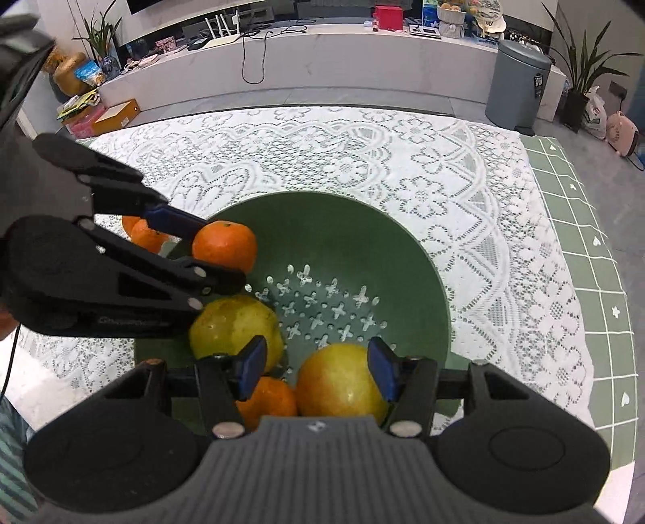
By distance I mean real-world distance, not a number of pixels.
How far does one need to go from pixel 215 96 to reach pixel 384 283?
169.3 centimetres

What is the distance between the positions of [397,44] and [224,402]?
1.491m

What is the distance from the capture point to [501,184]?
0.316 meters

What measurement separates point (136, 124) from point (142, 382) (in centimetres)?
198.1

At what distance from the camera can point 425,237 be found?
0.928 feet

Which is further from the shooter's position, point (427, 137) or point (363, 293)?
point (427, 137)

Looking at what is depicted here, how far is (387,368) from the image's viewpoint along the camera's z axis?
0.100m

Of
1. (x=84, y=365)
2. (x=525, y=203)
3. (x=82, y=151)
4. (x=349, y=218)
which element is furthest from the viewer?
(x=525, y=203)

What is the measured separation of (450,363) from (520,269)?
0.587ft

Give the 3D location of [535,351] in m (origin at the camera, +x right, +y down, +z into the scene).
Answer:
(0.191, 0.070, 0.208)

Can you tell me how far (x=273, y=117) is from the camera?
17.17 inches

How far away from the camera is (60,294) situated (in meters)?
0.065

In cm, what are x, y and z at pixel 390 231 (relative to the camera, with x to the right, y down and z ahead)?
(4.9, -2.7, 19.9)

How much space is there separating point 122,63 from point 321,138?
2.127 meters

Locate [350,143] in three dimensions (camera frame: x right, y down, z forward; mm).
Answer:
(43, -170, 375)

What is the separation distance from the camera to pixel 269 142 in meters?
0.398

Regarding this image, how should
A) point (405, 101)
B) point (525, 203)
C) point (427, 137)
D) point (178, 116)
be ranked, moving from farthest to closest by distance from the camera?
point (178, 116), point (405, 101), point (427, 137), point (525, 203)

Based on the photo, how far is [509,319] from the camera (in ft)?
0.746

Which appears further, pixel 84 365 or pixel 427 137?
pixel 427 137

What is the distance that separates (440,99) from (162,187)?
1.360 meters

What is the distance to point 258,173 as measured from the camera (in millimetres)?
361

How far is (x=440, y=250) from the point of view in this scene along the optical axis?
0.273 metres
